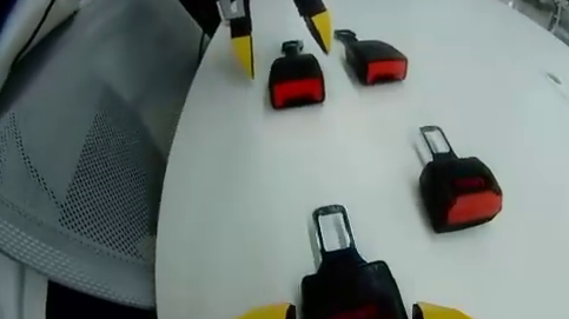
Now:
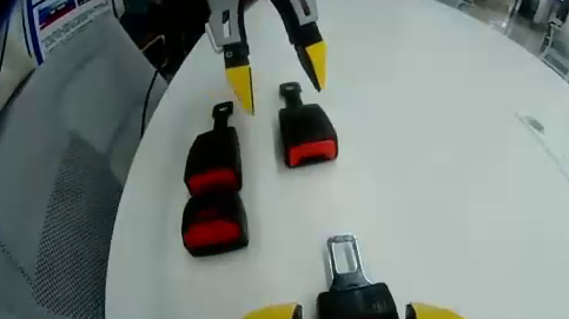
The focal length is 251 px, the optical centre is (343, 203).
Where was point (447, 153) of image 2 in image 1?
[487, 92]
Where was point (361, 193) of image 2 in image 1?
[428, 113]
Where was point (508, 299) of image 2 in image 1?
[555, 204]
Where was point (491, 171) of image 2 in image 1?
[524, 110]
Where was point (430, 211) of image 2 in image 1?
[484, 131]
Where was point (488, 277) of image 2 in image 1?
[537, 184]
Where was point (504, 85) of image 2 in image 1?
[523, 50]
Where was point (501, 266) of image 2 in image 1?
[545, 178]
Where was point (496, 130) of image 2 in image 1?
[522, 81]
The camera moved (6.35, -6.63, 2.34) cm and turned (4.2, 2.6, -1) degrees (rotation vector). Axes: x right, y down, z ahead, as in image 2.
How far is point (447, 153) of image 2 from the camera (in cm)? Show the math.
In image 1: (487, 92)
Lens distortion: too large to triangulate
Depth ≈ 26.3 cm
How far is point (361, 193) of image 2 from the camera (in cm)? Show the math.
In image 1: (428, 113)
Lens distortion: too large to triangulate
Depth ≈ 22.8 cm
